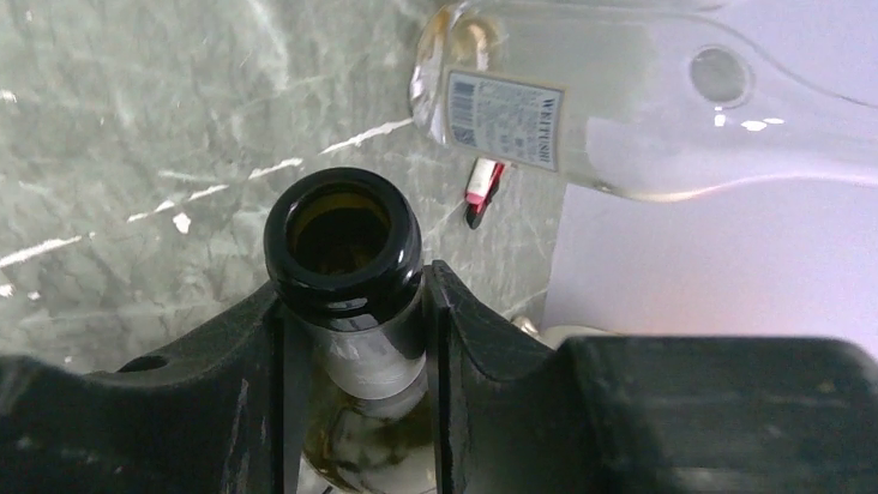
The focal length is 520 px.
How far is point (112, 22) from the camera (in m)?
0.16
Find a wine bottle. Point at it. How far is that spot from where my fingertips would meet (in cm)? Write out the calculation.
Where the fingertips would meet: at (371, 269), depth ≈ 14.9 cm
Wine bottle: at (631, 98), depth ≈ 22.8 cm
Ahead = object depth − fingertip depth = 22.8 − 14.9 = 7.9 cm
Right of the fingertips ≈ 11.1 cm
Down from the fingertips ≈ -6.5 cm
Straight-line distance = √(ahead² + right² + down²) = √(7.9² + 11.1² + (-6.5)²) = 15.1 cm
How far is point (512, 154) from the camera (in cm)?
27.0
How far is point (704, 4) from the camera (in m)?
0.22
